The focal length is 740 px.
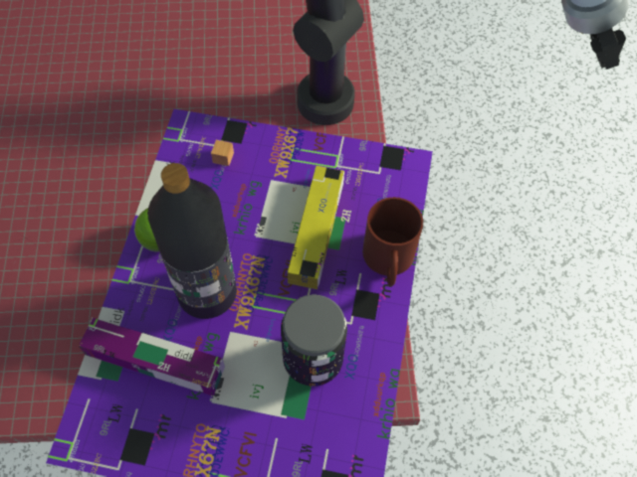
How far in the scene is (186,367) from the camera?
993mm

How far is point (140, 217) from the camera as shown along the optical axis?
107.8 centimetres

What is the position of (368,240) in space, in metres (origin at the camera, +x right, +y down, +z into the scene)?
(0.071, 0.004, 1.055)

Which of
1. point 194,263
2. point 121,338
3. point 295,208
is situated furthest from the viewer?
point 295,208

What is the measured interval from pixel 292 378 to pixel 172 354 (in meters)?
0.166

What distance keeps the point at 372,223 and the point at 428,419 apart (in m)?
0.740

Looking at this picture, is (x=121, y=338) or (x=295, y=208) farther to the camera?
(x=295, y=208)

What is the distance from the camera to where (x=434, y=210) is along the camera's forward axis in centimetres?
193.4

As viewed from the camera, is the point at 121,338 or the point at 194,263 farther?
the point at 121,338

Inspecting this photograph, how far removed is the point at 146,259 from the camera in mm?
1110

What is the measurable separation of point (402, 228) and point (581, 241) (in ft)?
3.105

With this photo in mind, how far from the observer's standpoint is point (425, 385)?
1.711 meters

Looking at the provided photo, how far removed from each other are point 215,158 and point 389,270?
0.335m

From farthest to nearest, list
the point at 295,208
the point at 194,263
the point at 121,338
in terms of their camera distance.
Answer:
the point at 295,208 → the point at 121,338 → the point at 194,263

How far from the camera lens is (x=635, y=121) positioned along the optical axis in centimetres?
208.0

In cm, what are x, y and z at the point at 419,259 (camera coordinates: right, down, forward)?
(25.1, 5.3, 186.5)

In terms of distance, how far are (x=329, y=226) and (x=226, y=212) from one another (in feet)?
0.556

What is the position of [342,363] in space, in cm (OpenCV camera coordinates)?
(3.4, 17.3, 103.1)

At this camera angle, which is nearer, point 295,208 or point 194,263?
point 194,263

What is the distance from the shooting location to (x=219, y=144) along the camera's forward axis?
118.0 cm

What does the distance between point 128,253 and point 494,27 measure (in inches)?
60.42

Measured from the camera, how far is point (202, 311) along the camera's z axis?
1.042 meters

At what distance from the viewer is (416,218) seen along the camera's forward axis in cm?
106.2
